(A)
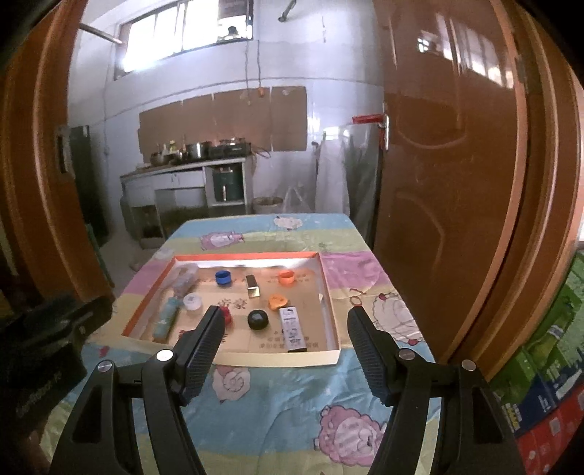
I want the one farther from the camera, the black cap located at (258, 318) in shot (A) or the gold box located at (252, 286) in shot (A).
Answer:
The gold box
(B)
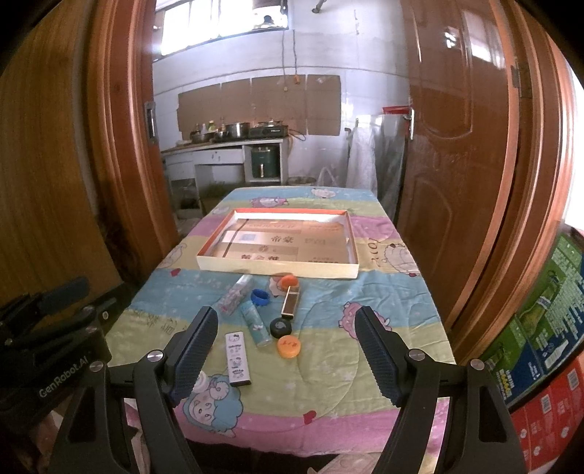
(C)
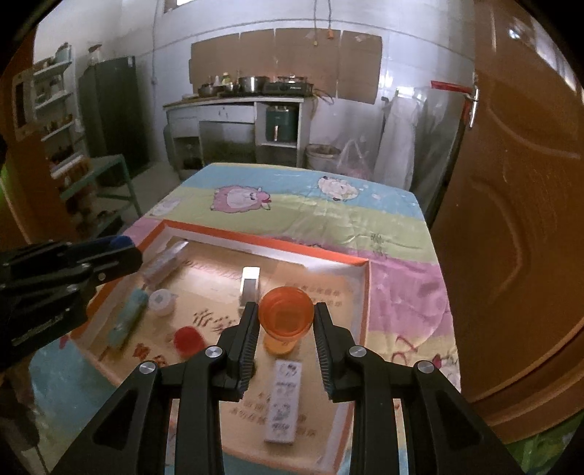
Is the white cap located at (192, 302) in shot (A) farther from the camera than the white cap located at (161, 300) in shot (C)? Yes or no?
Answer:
Yes
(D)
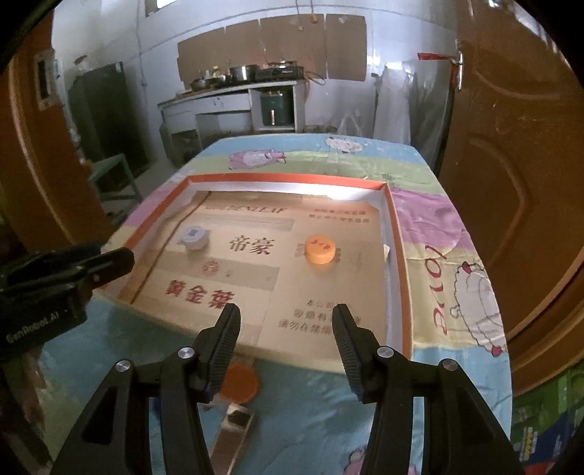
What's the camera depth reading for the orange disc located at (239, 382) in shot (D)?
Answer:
13.8 centimetres
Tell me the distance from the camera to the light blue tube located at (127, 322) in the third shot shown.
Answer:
19.8 centimetres
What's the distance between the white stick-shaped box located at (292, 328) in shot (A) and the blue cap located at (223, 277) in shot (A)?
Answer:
18.5 centimetres
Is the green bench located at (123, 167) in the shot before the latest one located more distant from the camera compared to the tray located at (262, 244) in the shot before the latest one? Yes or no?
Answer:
Yes
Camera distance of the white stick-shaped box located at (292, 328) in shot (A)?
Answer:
28.9 centimetres
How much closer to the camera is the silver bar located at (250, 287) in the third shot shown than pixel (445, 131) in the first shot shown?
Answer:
23.3 centimetres
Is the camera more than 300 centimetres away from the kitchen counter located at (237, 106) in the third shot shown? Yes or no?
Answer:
No
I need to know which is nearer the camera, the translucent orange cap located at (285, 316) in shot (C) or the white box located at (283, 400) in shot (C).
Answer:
The translucent orange cap
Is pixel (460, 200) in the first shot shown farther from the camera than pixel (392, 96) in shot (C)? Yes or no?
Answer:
No
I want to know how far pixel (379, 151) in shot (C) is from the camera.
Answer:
123.2 centimetres
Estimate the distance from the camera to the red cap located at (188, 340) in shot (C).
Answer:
19.0 centimetres
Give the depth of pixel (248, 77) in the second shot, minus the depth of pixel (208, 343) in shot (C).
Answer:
158.5 centimetres
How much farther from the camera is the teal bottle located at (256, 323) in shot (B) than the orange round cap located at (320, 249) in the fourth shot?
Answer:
8.8 centimetres
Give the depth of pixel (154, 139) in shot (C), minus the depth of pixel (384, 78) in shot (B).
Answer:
55.4 centimetres
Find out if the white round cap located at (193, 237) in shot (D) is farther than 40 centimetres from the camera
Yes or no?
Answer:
No
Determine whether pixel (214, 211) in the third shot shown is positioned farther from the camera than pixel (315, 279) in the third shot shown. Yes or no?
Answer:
Yes
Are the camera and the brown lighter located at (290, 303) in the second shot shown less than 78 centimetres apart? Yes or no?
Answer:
Yes
